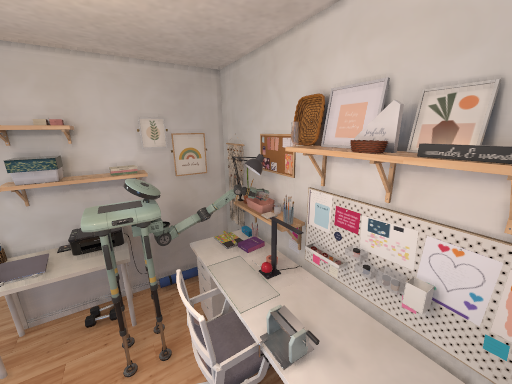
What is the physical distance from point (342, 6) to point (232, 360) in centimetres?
190.6

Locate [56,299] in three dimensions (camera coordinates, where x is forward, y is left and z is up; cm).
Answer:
(220.2, 194.8, -105.0)

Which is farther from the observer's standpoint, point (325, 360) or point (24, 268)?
point (24, 268)

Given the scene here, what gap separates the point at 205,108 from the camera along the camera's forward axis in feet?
8.38

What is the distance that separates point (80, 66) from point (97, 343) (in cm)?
239.5

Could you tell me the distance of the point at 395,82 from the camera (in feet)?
3.40

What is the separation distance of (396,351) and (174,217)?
230.1 centimetres

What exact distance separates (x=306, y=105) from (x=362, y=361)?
57.15 inches

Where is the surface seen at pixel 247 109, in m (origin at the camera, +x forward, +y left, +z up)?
(2.170, 0.082, 0.794)

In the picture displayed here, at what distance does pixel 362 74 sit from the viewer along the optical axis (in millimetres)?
1163

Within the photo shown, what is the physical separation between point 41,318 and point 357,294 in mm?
2856

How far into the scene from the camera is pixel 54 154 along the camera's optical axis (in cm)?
196.2

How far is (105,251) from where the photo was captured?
56.12 inches

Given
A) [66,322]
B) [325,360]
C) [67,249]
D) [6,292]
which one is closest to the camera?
[325,360]

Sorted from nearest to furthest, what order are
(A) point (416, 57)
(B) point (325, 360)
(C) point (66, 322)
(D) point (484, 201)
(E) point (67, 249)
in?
(D) point (484, 201), (A) point (416, 57), (B) point (325, 360), (E) point (67, 249), (C) point (66, 322)

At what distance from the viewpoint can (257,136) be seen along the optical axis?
6.859 ft

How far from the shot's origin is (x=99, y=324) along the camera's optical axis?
7.080 ft

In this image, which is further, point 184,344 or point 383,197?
point 184,344

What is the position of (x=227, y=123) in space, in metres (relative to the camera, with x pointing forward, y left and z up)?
(2.585, 0.327, 0.785)

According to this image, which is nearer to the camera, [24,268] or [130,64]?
[24,268]

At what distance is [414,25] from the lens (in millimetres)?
944

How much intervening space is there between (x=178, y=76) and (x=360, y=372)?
2.72 meters

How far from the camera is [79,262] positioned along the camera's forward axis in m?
1.86
